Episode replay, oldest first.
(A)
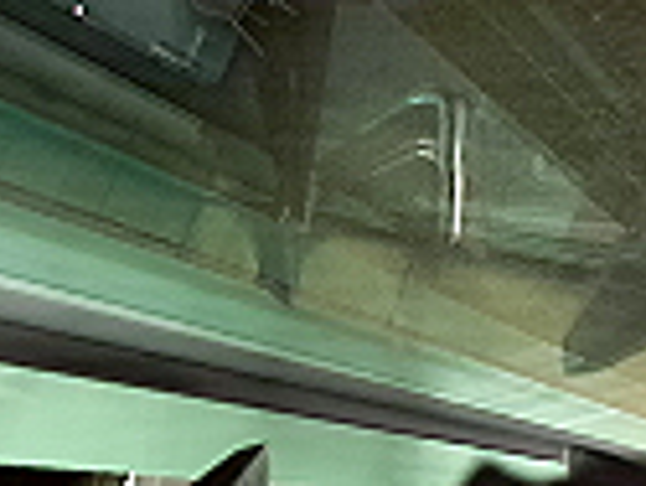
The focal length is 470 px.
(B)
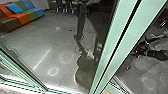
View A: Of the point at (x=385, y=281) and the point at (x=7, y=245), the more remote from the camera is the point at (x=385, y=281).
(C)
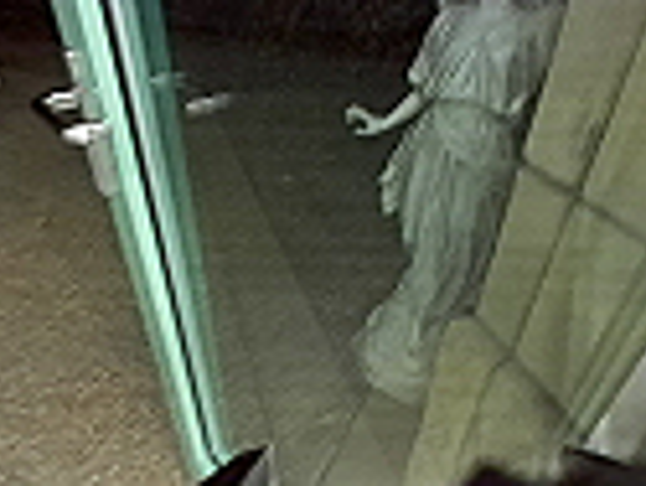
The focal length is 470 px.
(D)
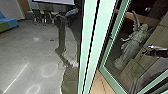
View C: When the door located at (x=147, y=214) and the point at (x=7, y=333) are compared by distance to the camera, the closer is the door located at (x=147, y=214).
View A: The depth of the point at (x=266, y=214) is 18.4 cm.
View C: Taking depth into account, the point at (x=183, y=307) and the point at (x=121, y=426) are 63.2 cm apart.
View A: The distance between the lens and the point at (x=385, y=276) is 20.6 cm.
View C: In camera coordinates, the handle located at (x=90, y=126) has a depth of 61.6 cm.
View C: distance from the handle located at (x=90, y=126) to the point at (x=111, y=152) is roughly 3.9 cm
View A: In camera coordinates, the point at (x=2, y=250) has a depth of 16.0 cm.
